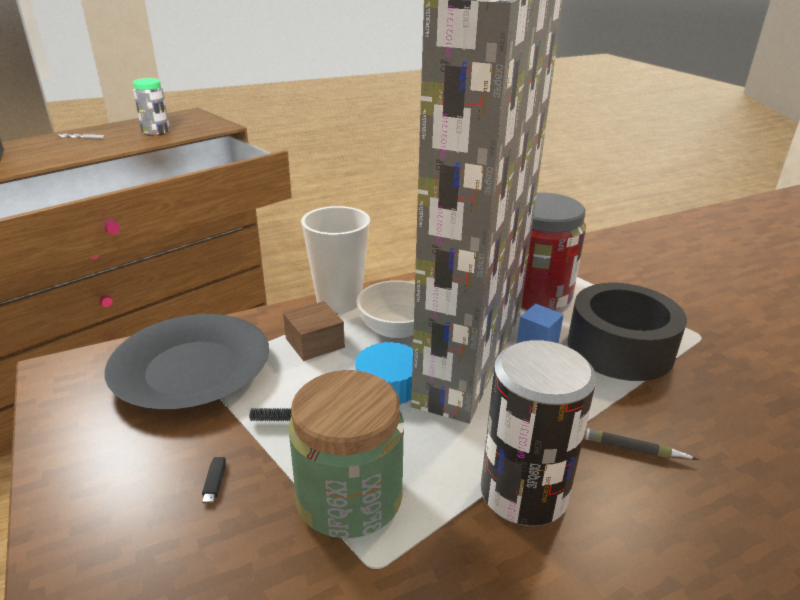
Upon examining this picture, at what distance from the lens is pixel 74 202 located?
1.156 meters

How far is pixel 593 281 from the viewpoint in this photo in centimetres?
75.8

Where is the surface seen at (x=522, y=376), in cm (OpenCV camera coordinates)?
(7.9, 4.9, 39.8)

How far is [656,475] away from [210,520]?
34.4 cm

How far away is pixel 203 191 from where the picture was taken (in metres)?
1.326

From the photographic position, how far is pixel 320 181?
302.1 centimetres

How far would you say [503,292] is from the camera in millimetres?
555

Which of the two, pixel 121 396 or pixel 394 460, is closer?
pixel 394 460

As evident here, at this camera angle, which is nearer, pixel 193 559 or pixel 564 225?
pixel 193 559

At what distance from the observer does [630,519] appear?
455 mm

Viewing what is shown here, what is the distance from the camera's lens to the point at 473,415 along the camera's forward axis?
54.4 centimetres

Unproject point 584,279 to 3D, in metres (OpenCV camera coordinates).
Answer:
(0.227, -0.025, 0.762)

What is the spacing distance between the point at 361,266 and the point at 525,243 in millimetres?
175

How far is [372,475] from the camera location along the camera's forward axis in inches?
15.88

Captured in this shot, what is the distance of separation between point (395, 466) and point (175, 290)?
1.307 metres

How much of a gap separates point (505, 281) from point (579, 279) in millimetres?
241

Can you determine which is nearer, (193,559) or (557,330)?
(193,559)

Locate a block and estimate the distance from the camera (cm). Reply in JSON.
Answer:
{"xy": [314, 330], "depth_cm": 59.9}

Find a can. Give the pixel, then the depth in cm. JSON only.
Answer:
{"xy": [535, 430], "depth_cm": 39.5}
